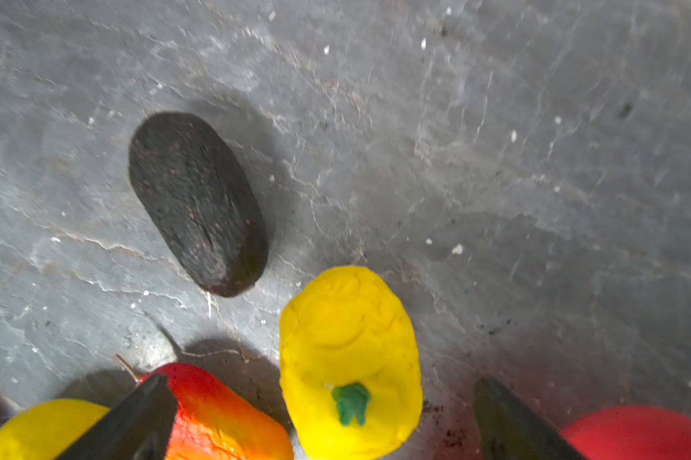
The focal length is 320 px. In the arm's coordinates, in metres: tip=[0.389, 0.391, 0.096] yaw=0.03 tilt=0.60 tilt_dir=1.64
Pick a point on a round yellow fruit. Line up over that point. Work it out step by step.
Round yellow fruit: at (350, 376)
Spot straight below the gripper: (329, 358)
Gap right in the image ≈ 0.008 m
Gap up in the image ≈ -0.005 m
Image right, in the arm's axes = (cos(yaw), sin(yaw)) = (cos(0.03), sin(0.03)) = (1.000, 0.030)
Image up, in the arm's axes = (-sin(yaw), cos(yaw)) = (-0.030, 1.000)
Move = gap right × image right + gap up × image up = 0.008 × (1.000, 0.030) + (-0.005) × (-0.030, 1.000) = (0.008, -0.005) m
New position = tip + move = (0.389, 0.391) + (0.008, -0.005) = (0.397, 0.386) m
Distance to move = √(0.008² + (-0.005)²) = 0.009 m
Lined up before moving (within 0.02 m)? 0.009 < 0.02, so yes
